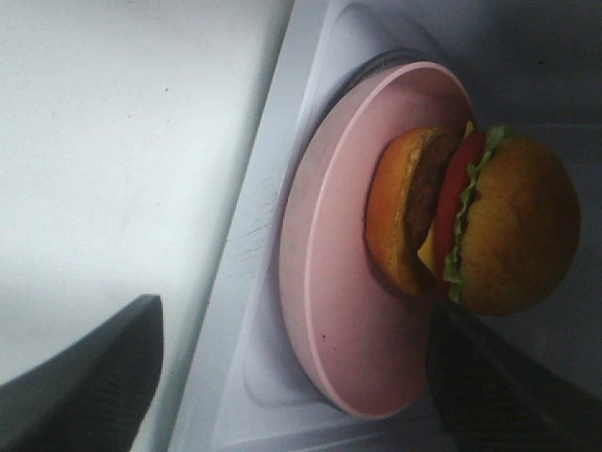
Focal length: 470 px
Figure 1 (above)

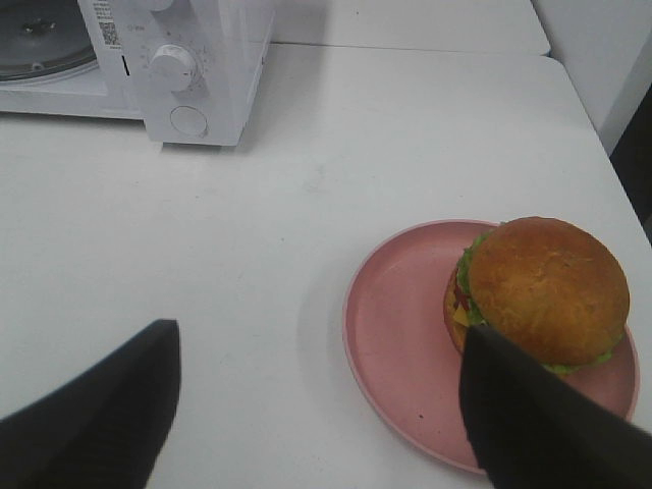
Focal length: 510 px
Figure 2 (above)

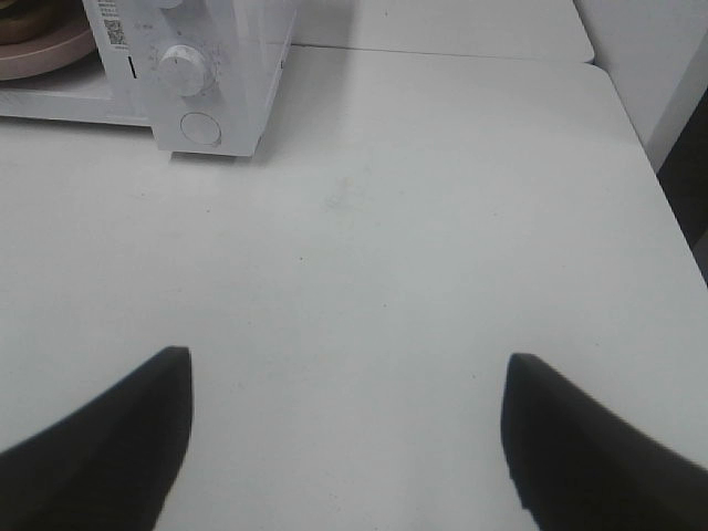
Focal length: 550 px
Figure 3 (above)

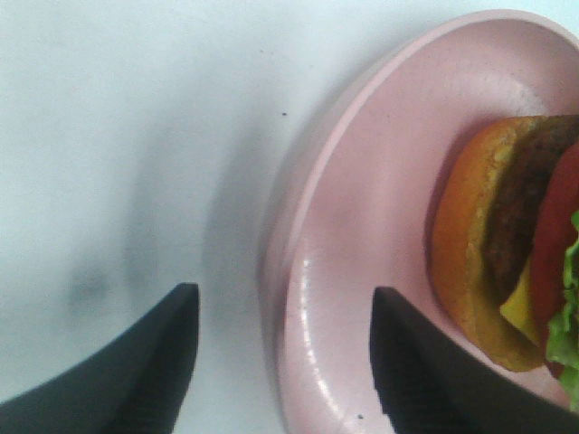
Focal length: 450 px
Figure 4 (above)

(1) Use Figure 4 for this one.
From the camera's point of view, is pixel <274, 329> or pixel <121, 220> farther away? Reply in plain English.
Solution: Of the pair pixel <121, 220> and pixel <274, 329>, the one farther out is pixel <274, 329>.
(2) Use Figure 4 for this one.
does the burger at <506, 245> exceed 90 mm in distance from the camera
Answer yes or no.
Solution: Yes
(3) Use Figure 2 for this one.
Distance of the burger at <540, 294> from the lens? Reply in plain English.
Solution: In camera coordinates, the burger at <540, 294> has a depth of 318 mm.
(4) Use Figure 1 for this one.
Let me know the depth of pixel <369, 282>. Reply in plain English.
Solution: From the lens, pixel <369, 282> is about 301 mm away.
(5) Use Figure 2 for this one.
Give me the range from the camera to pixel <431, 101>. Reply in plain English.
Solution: Seen from the camera, pixel <431, 101> lies at a depth of 606 mm.
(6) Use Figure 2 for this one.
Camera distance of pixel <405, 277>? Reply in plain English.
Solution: The depth of pixel <405, 277> is 432 mm.
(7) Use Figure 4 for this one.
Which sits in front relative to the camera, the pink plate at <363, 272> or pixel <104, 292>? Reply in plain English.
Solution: Looking at the pink plate at <363, 272> and pixel <104, 292>, the camera sits closer to pixel <104, 292>.
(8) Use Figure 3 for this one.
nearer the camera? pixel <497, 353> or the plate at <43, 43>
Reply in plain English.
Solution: Between pixel <497, 353> and the plate at <43, 43>, the one closer to the camera is pixel <497, 353>.
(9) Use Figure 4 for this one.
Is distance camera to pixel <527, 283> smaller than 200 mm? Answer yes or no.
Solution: Yes
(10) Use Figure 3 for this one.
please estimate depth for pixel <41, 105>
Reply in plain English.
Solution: As far as I can tell, pixel <41, 105> is 492 mm from the camera.
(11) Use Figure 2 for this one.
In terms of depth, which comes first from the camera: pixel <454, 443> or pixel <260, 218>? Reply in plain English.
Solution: From the camera's viewpoint, the closer of pixel <454, 443> and pixel <260, 218> is pixel <454, 443>.
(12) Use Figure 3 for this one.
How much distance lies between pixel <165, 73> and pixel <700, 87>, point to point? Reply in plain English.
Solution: As the crow flies, pixel <165, 73> to pixel <700, 87> is 465 mm.
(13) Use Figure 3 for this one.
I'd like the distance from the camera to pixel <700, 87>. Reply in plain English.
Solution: Pixel <700, 87> appears at a camera distance of 502 mm.
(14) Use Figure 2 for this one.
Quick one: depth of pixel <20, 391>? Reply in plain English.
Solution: Pixel <20, 391> lies at roughly 368 mm from the camera.
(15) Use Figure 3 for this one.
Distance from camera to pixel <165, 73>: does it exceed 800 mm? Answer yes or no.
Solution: No
